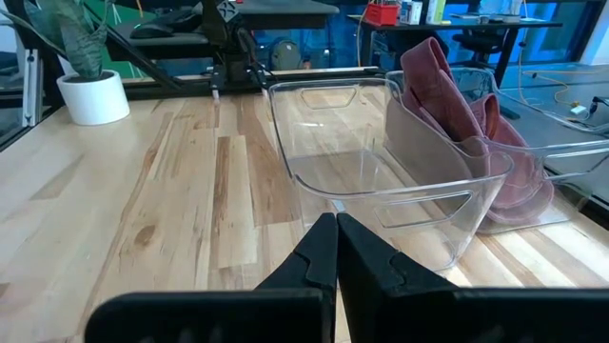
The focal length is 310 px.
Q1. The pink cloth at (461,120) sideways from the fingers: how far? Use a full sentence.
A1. The lateral move that lines the hand up with the pink cloth at (461,120) is 14.0cm right.

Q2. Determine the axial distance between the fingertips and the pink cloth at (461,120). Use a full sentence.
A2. Measured along the approach axis, the fingertips are short of the pink cloth at (461,120) by 20.5cm.

